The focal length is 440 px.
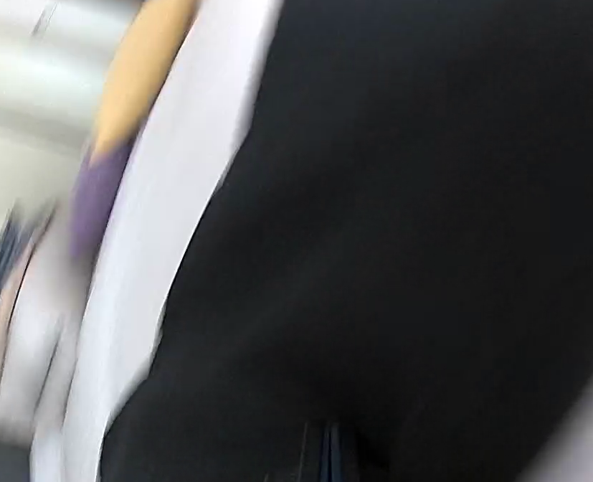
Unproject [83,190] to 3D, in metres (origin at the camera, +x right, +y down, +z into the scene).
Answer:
(-0.541, -0.146, 1.032)

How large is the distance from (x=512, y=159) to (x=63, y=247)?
4.385ft

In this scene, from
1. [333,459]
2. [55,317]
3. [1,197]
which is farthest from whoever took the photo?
[1,197]

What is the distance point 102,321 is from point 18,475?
126.1 centimetres

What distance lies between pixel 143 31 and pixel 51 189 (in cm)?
202.4

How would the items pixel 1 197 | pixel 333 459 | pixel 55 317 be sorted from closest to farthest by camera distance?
pixel 333 459, pixel 55 317, pixel 1 197

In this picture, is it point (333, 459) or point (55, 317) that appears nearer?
point (333, 459)

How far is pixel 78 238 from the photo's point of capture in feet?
3.568

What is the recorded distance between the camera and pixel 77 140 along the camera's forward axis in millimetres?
2408

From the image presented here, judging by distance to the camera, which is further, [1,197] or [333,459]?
[1,197]

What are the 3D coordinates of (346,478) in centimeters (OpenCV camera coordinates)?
(1.0, 5.0, 8.3)

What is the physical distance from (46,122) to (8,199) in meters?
0.523

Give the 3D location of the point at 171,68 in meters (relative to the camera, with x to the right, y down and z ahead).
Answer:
(-0.245, -0.344, 0.797)

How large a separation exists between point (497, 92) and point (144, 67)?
872mm

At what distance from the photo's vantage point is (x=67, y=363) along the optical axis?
3.502ft

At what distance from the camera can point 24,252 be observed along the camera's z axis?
1.145 meters

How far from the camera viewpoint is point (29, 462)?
4.472 ft

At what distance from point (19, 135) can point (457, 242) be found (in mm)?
2779

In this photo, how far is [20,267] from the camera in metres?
1.108

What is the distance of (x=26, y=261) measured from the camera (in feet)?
3.711

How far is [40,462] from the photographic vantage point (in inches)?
47.68

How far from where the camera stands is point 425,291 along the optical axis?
0.098 meters
